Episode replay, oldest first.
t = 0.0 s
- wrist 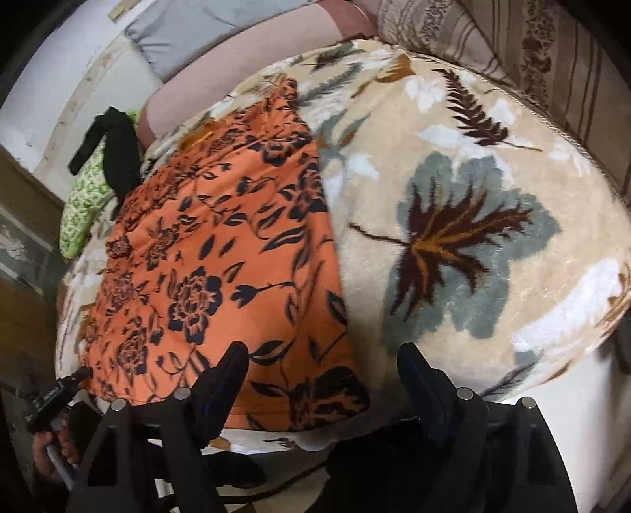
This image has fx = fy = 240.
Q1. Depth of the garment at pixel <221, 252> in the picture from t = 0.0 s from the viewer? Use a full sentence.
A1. The camera is separated from the garment at pixel <221, 252> in the picture from t = 0.0 s by 20.6 centimetres.

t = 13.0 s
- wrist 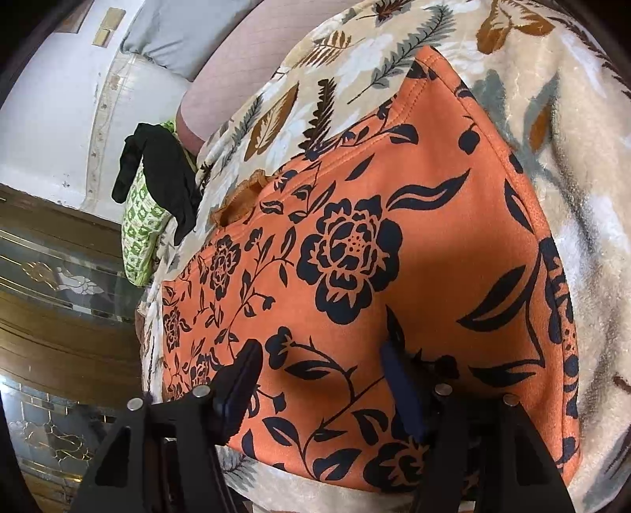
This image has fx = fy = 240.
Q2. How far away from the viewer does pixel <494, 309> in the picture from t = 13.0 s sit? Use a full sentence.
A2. By my estimate, pixel <494, 309> in the picture from t = 13.0 s is 7.2 centimetres from the camera.

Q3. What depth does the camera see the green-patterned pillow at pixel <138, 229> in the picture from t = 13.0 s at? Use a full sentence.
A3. The camera's distance to the green-patterned pillow at pixel <138, 229> in the picture from t = 13.0 s comes out to 57.8 centimetres.

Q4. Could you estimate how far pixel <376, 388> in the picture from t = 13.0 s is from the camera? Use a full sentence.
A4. The camera sees pixel <376, 388> in the picture from t = 13.0 s at a depth of 10.2 centimetres.

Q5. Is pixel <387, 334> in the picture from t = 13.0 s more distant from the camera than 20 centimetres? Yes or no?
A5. no

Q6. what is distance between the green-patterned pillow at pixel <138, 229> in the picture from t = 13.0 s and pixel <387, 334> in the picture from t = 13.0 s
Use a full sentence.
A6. The actual distance between the green-patterned pillow at pixel <138, 229> in the picture from t = 13.0 s and pixel <387, 334> in the picture from t = 13.0 s is close to 77.0 centimetres.

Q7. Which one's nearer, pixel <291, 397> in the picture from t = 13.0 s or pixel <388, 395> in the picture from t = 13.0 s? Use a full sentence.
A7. Checking pixel <291, 397> in the picture from t = 13.0 s against pixel <388, 395> in the picture from t = 13.0 s, the one with less depth is pixel <388, 395> in the picture from t = 13.0 s.

